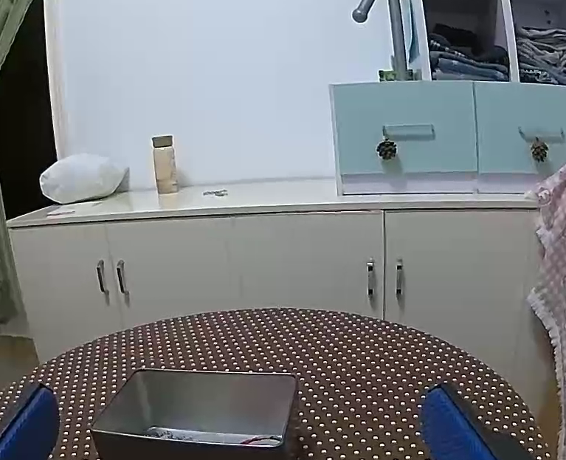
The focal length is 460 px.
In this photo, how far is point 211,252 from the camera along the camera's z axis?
117.1cm

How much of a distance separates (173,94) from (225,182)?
377 mm

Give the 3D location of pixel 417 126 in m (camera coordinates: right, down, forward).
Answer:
(0.341, -0.262, 1.102)

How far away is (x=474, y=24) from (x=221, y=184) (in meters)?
1.03

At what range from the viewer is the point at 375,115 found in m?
1.11

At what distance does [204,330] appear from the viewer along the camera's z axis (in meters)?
0.59

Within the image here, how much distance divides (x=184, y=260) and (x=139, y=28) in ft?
3.10

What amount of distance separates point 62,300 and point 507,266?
1.28 m

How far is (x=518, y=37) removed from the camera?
105.2cm

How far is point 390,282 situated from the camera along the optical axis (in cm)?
110.4

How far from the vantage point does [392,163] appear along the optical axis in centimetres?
114.0

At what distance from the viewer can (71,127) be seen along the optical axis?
1676 millimetres

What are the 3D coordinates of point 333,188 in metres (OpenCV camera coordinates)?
(0.149, -0.121, 1.324)

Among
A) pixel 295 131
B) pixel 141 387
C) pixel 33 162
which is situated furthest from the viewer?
pixel 33 162

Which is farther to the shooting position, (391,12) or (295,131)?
(295,131)

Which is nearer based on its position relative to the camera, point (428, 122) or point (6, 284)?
point (428, 122)

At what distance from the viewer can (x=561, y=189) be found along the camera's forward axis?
959mm

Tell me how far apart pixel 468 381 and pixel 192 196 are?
3.604ft

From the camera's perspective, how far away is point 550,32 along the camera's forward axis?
1.03 m

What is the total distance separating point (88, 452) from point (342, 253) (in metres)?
0.84

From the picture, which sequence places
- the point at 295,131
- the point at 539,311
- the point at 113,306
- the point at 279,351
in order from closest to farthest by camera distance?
1. the point at 279,351
2. the point at 539,311
3. the point at 113,306
4. the point at 295,131

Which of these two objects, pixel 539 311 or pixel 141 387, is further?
pixel 539 311

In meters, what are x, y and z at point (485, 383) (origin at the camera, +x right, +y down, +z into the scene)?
(0.209, 0.151, 0.412)
